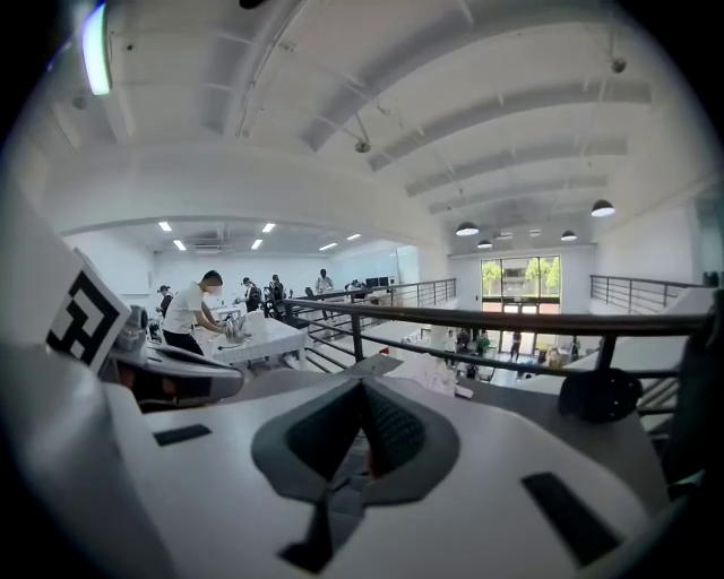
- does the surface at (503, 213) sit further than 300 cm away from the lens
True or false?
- true
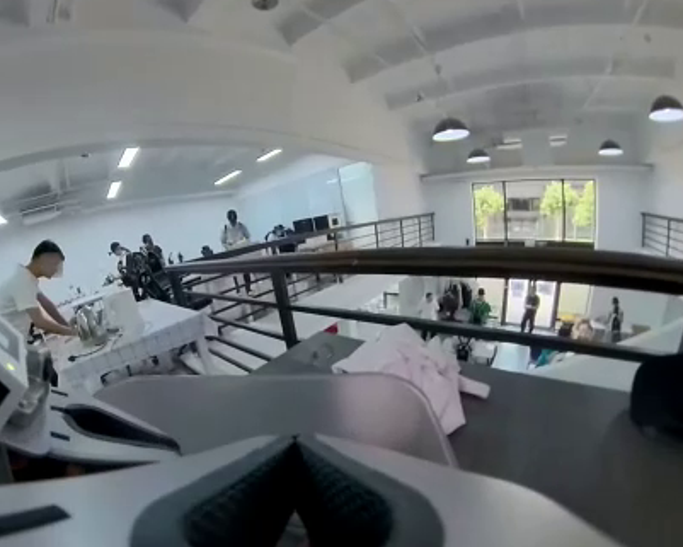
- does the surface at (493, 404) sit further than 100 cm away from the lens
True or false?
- false
